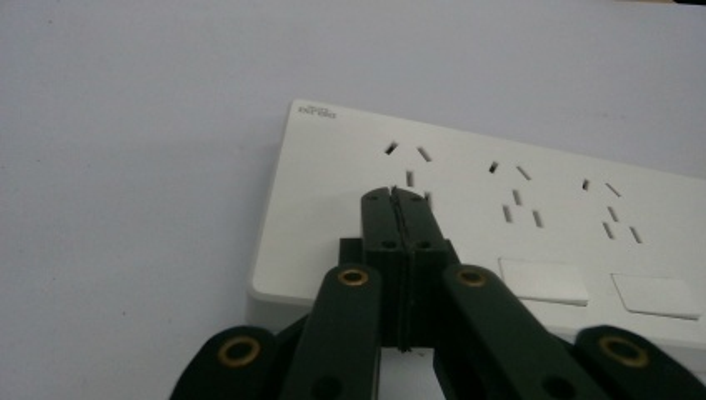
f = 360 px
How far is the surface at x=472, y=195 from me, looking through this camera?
137 mm.
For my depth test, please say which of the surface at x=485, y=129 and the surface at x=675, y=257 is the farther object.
The surface at x=485, y=129.
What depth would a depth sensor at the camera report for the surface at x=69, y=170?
134 mm.
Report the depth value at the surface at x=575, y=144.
217 mm.
